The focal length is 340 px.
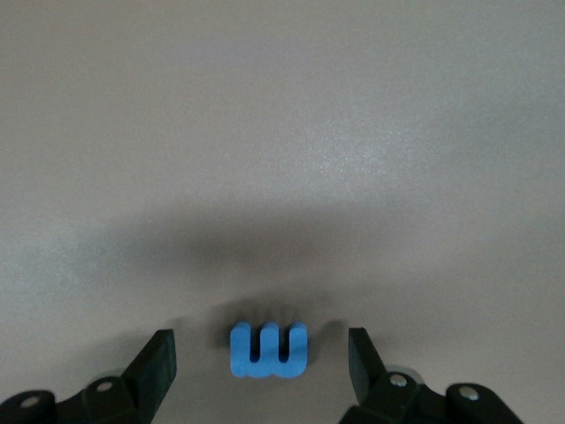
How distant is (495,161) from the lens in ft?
0.531

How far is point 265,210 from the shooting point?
166 millimetres

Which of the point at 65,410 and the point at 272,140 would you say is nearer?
the point at 65,410

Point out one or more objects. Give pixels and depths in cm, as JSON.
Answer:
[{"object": "blue M-shaped letter", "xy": [267, 349], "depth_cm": 16.0}]

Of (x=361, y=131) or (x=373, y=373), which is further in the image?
(x=361, y=131)

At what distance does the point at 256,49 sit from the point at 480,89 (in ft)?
0.356

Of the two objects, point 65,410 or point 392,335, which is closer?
point 65,410

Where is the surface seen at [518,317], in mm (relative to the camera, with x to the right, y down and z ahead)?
(113, 50, 164)

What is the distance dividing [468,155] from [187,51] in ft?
0.472

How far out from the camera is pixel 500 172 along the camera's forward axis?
0.531 feet

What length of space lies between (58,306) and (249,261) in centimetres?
10.0

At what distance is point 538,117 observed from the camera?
0.527ft

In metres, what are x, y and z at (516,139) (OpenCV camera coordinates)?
(0.110, -0.035, 0.161)

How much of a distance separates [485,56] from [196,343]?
19.7cm

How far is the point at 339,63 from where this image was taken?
163 millimetres

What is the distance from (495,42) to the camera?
0.160 metres

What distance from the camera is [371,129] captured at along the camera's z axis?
163 mm

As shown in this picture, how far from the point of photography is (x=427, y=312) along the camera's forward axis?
165mm
